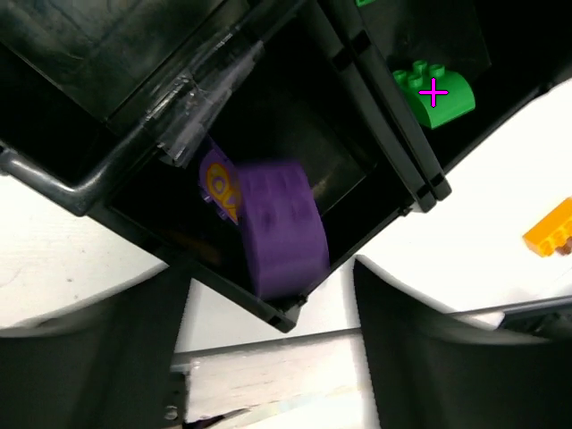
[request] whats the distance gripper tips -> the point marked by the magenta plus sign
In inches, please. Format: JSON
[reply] {"result_in": 5.5}
